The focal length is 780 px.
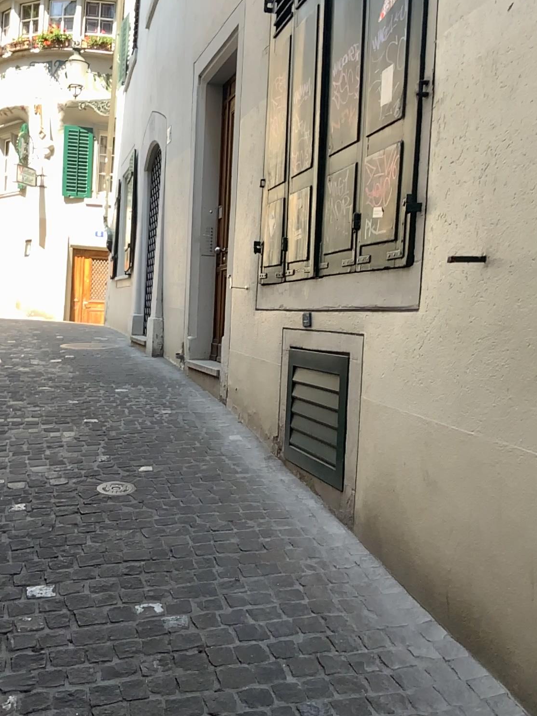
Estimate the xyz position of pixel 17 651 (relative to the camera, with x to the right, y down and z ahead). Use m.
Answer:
(-0.78, 0.91, 2.41)

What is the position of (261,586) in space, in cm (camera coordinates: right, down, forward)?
(-3, 85, 293)

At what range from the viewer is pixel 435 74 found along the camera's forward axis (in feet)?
9.37

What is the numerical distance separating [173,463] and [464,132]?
2.46 m

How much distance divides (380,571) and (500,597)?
78 cm

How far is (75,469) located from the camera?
13.4ft

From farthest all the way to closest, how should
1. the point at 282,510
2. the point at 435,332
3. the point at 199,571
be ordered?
the point at 282,510
the point at 199,571
the point at 435,332

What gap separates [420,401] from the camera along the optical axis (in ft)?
9.42

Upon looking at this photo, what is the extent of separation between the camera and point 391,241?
3.14 m

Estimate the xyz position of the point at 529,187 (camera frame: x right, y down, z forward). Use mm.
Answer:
(744, -488, 2225)

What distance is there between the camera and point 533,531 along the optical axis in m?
2.22

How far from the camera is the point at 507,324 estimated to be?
2.33m

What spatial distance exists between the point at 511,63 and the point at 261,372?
113 inches

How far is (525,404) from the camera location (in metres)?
2.26

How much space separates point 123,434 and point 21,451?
26.3 inches

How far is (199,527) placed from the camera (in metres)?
3.44

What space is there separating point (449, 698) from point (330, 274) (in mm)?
2086

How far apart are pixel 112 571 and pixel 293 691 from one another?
97 centimetres

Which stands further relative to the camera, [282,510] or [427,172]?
[282,510]

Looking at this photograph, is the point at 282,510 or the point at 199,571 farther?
the point at 282,510

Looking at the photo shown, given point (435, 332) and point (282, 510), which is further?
point (282, 510)

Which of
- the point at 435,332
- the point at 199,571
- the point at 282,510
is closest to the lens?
the point at 435,332

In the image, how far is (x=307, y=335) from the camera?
13.4ft
